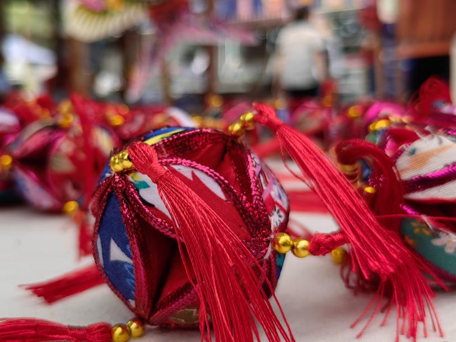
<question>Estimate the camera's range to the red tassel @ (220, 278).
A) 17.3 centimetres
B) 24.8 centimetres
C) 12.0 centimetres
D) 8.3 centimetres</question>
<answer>B</answer>
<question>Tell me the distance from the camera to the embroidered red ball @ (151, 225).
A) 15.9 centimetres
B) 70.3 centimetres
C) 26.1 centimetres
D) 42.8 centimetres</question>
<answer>C</answer>
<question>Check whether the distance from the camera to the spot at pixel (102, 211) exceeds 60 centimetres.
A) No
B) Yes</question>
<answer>A</answer>
